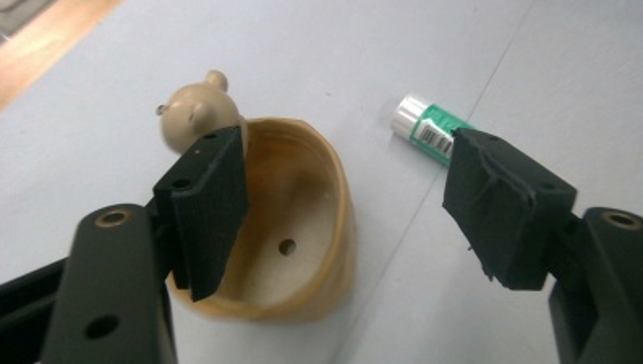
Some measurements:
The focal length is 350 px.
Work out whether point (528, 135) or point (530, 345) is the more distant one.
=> Point (528, 135).
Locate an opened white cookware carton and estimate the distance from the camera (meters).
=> Not in view.
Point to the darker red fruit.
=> No darker red fruit in view.
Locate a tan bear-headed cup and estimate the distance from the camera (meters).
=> (305, 235), 0.198 m
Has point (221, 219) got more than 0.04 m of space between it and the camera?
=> Yes.
